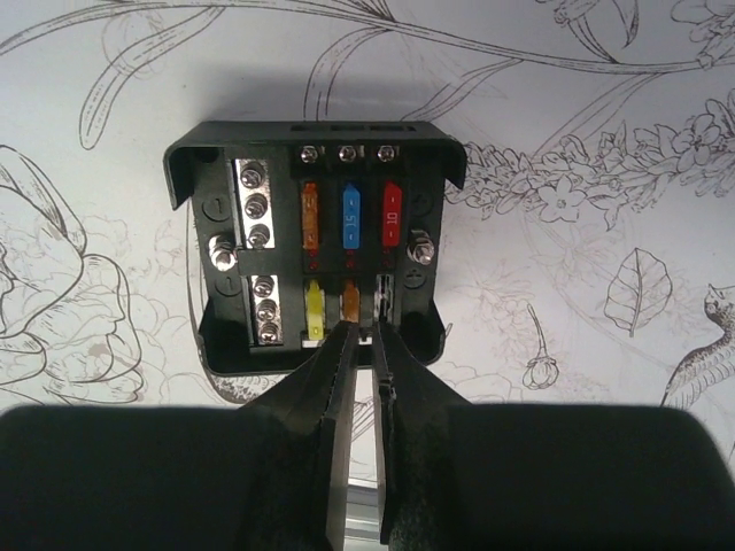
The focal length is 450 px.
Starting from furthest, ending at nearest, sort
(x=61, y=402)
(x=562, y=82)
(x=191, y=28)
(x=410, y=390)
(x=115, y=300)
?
1. (x=61, y=402)
2. (x=115, y=300)
3. (x=562, y=82)
4. (x=191, y=28)
5. (x=410, y=390)

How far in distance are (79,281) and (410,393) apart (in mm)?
152

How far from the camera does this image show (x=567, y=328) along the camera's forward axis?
216 millimetres

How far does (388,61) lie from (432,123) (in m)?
0.03

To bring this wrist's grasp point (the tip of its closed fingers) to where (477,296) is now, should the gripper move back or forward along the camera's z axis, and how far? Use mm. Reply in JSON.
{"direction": "forward", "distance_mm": 52}

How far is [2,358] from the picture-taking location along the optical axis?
187 millimetres

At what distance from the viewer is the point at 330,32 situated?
0.472 feet

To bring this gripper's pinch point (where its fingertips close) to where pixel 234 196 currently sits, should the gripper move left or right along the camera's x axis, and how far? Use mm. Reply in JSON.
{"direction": "left", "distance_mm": 37}

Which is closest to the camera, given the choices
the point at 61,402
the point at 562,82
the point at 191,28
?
the point at 191,28

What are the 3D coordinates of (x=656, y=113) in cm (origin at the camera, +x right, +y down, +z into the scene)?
(10.8, -6.3, 16.9)

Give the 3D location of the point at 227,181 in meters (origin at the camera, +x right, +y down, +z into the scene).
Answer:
(-0.046, -0.031, 0.145)

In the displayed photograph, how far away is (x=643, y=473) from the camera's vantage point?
32 millimetres

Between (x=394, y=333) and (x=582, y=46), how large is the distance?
0.393 feet

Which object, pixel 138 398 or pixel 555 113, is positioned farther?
pixel 138 398

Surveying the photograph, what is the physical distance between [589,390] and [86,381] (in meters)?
0.25

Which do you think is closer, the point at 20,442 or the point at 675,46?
the point at 20,442

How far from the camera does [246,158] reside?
13.6 centimetres

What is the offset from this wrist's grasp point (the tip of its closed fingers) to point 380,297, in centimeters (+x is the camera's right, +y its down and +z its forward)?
(0.9, -1.1, 1.5)

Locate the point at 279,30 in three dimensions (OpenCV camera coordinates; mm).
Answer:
(-29, -79, 142)

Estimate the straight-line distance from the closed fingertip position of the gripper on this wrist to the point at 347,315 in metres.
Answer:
0.01

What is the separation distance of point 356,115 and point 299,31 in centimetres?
3.2

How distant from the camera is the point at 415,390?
0.09 metres

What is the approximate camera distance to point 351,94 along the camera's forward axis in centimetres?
15.4

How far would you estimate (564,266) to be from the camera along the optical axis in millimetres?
198

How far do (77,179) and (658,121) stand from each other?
0.21 metres

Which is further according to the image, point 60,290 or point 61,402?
point 61,402

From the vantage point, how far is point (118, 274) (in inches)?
6.91
